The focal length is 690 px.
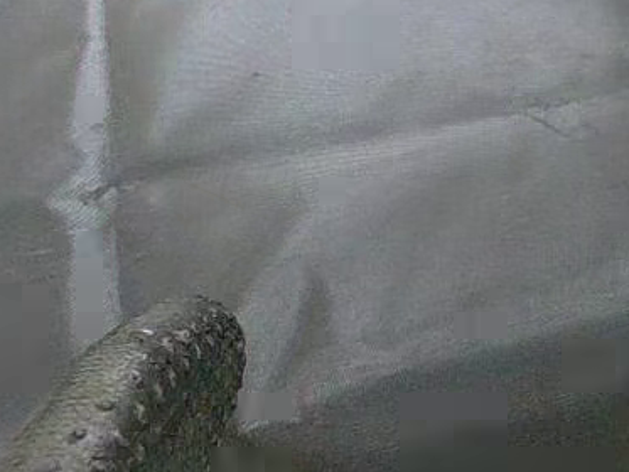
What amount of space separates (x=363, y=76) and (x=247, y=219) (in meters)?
0.070

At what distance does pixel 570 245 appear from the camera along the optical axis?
0.566ft

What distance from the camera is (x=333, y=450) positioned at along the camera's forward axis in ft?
0.493

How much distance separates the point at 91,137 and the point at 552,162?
14.3 centimetres

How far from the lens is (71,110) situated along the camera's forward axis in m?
0.237

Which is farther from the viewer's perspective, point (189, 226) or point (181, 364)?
point (189, 226)

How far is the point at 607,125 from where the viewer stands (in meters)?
0.198

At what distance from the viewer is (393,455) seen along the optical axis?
0.496 feet

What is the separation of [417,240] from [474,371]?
4.1 centimetres

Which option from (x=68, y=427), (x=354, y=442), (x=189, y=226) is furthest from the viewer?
(x=189, y=226)

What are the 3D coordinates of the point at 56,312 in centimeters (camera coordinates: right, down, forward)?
(-6.6, 2.0, 18.4)

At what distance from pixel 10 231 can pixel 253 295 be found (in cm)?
7.7

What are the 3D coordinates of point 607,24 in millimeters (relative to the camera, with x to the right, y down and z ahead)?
(102, -74, 228)

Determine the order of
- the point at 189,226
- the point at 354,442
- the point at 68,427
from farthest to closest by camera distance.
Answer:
the point at 189,226 → the point at 354,442 → the point at 68,427

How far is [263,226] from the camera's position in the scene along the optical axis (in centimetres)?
19.0

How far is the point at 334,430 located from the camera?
151 mm

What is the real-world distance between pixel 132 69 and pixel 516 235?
146 mm

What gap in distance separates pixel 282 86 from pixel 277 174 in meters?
0.041

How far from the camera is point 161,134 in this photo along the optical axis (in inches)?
8.73

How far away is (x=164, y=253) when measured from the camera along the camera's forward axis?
0.630 ft

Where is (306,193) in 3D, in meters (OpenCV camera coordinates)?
(-0.002, -0.012, 0.195)

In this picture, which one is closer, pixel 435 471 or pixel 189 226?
pixel 435 471

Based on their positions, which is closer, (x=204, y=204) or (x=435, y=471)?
(x=435, y=471)
